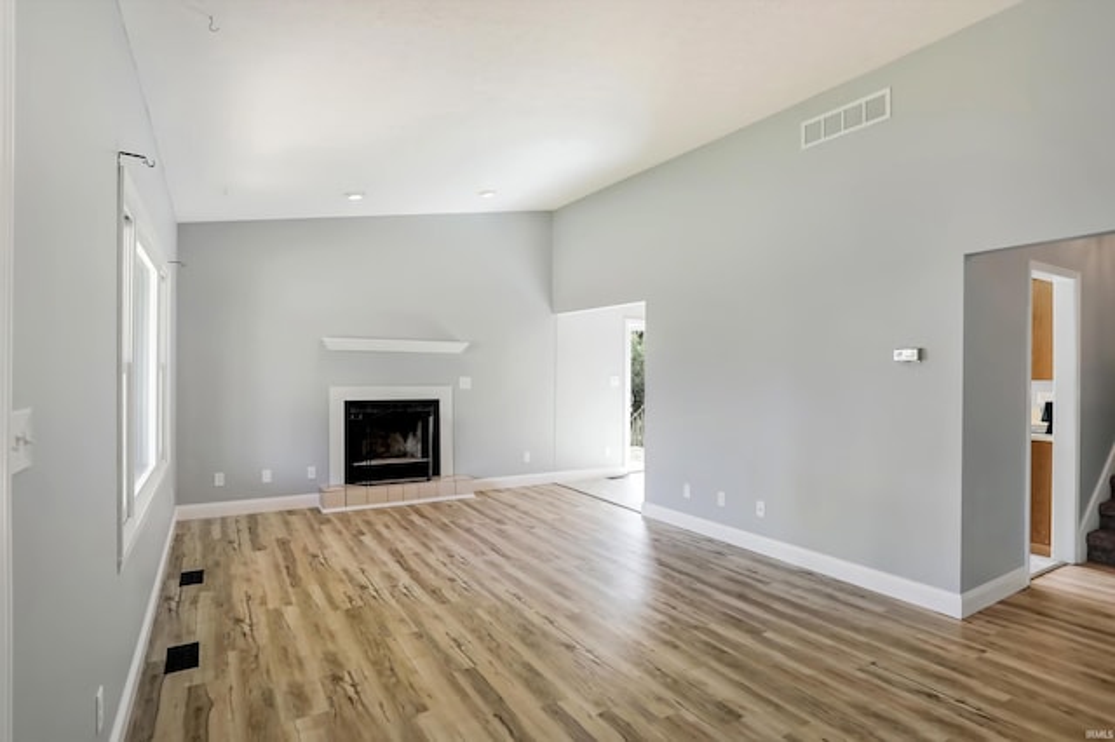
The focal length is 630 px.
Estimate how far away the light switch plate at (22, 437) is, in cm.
124.8
